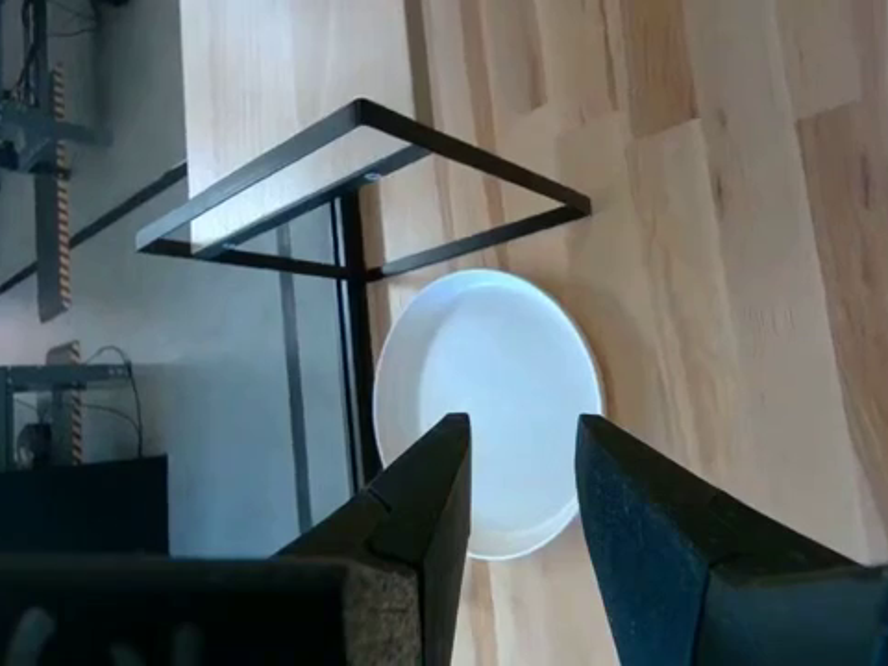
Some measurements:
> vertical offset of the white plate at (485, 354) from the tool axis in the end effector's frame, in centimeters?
down by 9.5 cm
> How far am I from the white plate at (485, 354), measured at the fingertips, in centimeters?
30.2 cm
